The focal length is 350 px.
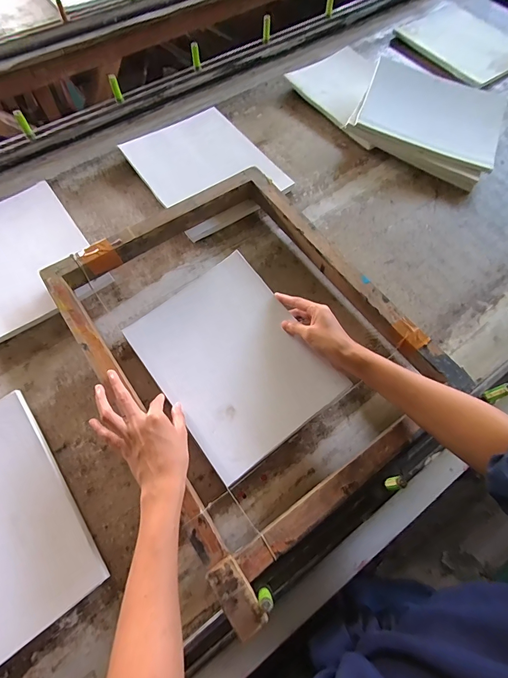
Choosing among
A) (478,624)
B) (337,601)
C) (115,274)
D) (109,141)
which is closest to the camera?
(478,624)

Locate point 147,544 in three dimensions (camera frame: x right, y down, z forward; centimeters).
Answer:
(-10.1, 19.6, 33.7)

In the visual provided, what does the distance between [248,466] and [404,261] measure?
1.407ft

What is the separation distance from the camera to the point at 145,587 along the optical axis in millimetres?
311

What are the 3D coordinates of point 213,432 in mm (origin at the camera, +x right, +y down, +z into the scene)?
(-55, 125, 470)

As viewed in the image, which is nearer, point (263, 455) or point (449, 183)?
point (263, 455)

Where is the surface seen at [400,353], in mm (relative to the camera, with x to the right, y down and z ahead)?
(216, 22, 522)

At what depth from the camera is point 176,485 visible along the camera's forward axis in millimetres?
382

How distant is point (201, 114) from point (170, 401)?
59.6 cm

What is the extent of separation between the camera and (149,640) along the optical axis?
28.2 cm

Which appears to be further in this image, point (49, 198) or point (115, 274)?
point (49, 198)

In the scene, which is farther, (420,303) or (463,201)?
(463,201)

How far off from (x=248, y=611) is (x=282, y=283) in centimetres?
43.6

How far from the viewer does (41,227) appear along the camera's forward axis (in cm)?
62.5

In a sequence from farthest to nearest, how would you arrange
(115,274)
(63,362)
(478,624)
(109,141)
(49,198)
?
(109,141)
(49,198)
(115,274)
(63,362)
(478,624)

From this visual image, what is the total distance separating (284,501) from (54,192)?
2.187 feet

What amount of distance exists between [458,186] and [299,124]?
1.131 feet

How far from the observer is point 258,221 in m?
0.635

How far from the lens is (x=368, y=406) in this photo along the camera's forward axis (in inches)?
19.54

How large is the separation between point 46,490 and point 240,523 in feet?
0.806

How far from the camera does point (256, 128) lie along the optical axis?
2.437 ft

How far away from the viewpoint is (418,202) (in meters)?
0.662

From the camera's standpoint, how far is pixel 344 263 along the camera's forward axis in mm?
543
